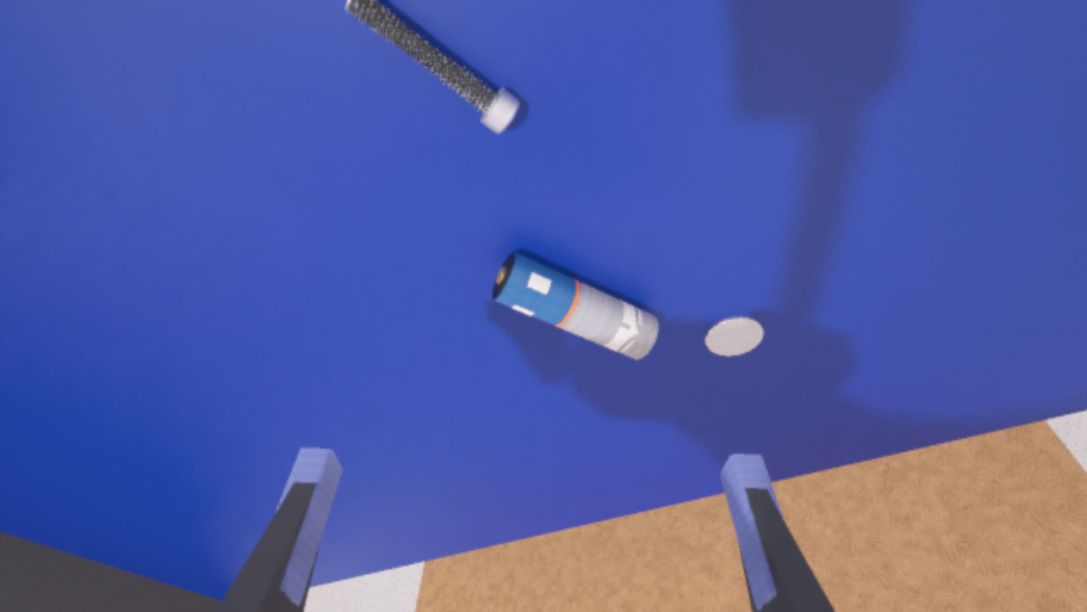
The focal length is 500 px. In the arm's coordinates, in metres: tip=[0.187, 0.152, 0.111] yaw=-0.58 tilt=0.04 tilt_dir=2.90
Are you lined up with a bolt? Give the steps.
Bolt: pixel (449, 70)
Spot straight below the gripper: (545, 243)
Offset right in the picture ≈ -0.031 m
Offset up in the picture ≈ 0.068 m
Picture right, in the arm's axes = (cos(yaw), sin(yaw)) = (cos(-0.58), sin(-0.58)) = (0.836, -0.548)
Picture up, in the arm's axes = (-sin(yaw), cos(yaw)) = (0.548, 0.836)
Move = offset right × picture right + offset up × picture up = -0.031 × (0.836, -0.548) + 0.068 × (0.548, 0.836) = (0.011, 0.074) m
New position = tip + move = (0.187, 0.152) + (0.011, 0.074) = (0.198, 0.226) m
Length of the move = √(0.011² + 0.074²) = 0.075 m
Lined up (within 0.02 m)? 0.075 ≥ 0.02, so no
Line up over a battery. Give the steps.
Battery: pixel (574, 306)
Spot straight below the gripper: (545, 243)
Offset right in the picture ≈ 0.012 m
Offset up in the picture ≈ -0.017 m
Picture right, in the arm's axes = (cos(yaw), sin(yaw)) = (cos(-0.58), sin(-0.58)) = (0.836, -0.548)
Picture up, in the arm's axes = (-sin(yaw), cos(yaw)) = (0.548, 0.836)
Move = offset right × picture right + offset up × picture up = 0.012 × (0.836, -0.548) + (-0.017) × (0.548, 0.836) = (0.001, -0.021) m
New position = tip + move = (0.187, 0.152) + (0.001, -0.021) = (0.188, 0.131) m
Length of the move = √(0.001² + (-0.021)²) = 0.021 m
Lined up already (within 0.02 m)? 0.021 ≥ 0.02, so no
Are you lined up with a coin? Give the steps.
Coin: pixel (734, 335)
Spot straight below the gripper: (545, 243)
Offset right in the picture ≈ 0.088 m
Offset up in the picture ≈ -0.047 m
Picture right, in the arm's axes = (cos(yaw), sin(yaw)) = (cos(-0.58), sin(-0.58)) = (0.836, -0.548)
Picture up, in the arm's axes = (-sin(yaw), cos(yaw)) = (0.548, 0.836)
Move = offset right × picture right + offset up × picture up = 0.088 × (0.836, -0.548) + (-0.047) × (0.548, 0.836) = (0.048, -0.088) m
New position = tip + move = (0.187, 0.152) + (0.048, -0.088) = (0.235, 0.064) m
Length of the move = √(0.048² + (-0.088)²) = 0.100 m
Lined up (within 0.02 m)? 0.100 ≥ 0.02, so no
